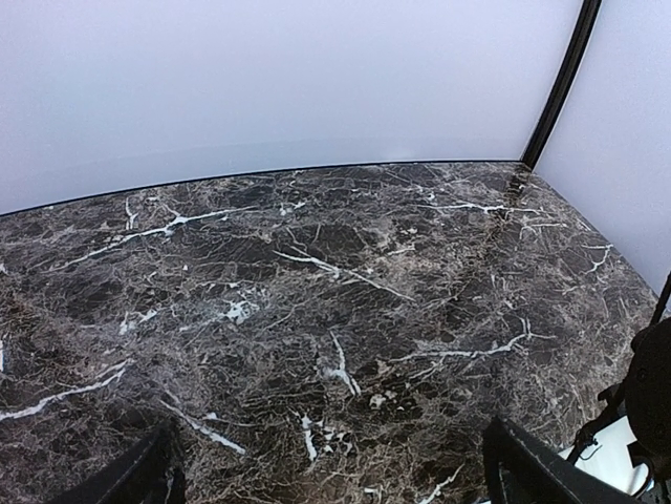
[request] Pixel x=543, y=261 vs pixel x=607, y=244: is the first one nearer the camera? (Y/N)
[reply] Y
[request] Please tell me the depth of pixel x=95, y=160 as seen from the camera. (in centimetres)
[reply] 44
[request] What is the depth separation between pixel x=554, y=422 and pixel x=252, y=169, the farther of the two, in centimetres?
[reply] 27
